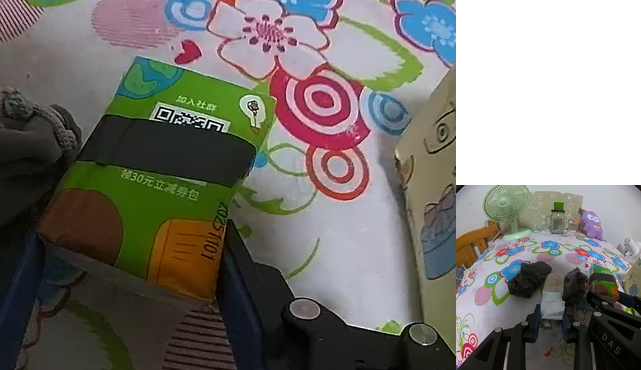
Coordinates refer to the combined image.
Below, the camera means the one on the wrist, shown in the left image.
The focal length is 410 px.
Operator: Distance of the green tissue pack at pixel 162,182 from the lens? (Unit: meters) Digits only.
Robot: 0.108
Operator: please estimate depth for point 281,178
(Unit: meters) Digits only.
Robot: 0.170
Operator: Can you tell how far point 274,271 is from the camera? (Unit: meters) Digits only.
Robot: 0.100
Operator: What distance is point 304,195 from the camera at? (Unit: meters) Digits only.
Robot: 0.166
